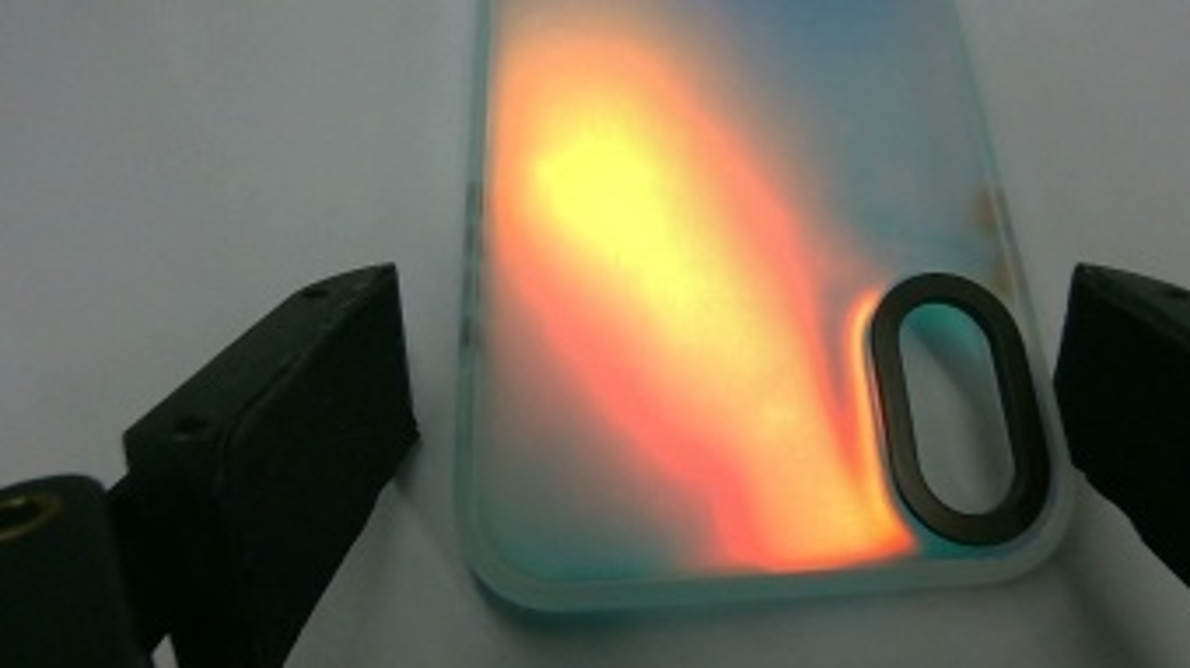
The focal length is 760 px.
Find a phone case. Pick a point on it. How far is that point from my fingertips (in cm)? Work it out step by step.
Where the fingertips would meet: pixel (719, 308), depth ≈ 11.2 cm
Phone case: pixel (747, 361), depth ≈ 10.7 cm
Ahead = object depth - fingertip depth = 10.7 - 11.2 = -0.5 cm
Right of the fingertips ≈ 0.4 cm
Down from the fingertips ≈ 0.7 cm
Straight-line distance = √(ahead² + right² + down²) = √((-0.5)² + 0.4² + 0.7²) = 0.9 cm
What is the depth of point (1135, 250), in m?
0.115
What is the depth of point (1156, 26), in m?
0.132
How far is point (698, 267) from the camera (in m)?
0.112
